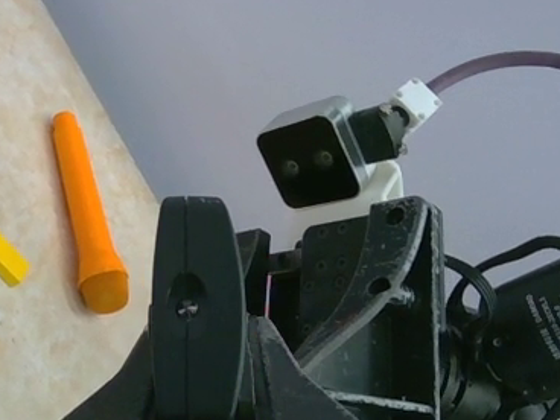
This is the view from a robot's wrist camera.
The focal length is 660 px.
The camera is separated from the spot at pixel [76, 107] by 78.3 cm.
The camera is separated from the spot at pixel [557, 105] by 78.3 cm.
The camera is separated from the spot at pixel [89, 369] by 59.4 cm.
